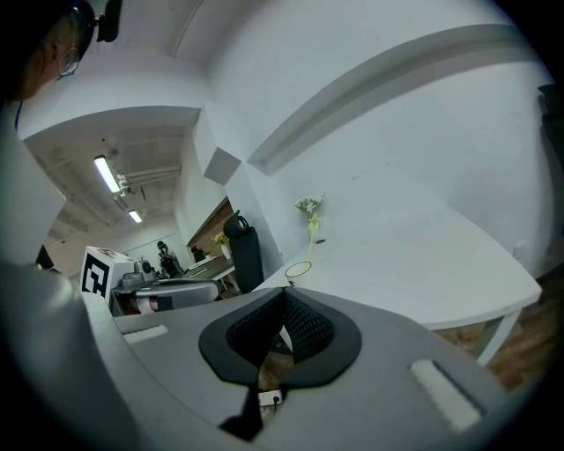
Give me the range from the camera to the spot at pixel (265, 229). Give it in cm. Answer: The spot at pixel (265, 229) sits about 92.7 centimetres away.
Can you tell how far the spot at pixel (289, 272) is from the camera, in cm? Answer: About 36.3 centimetres.
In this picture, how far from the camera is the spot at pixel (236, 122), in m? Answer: I'd estimate 0.832 metres.
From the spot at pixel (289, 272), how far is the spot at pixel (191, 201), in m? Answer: Somewhere around 2.707 metres.
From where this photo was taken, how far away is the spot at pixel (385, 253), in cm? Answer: 37.1 centimetres, roughly.
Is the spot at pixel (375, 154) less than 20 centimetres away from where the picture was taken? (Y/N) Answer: N
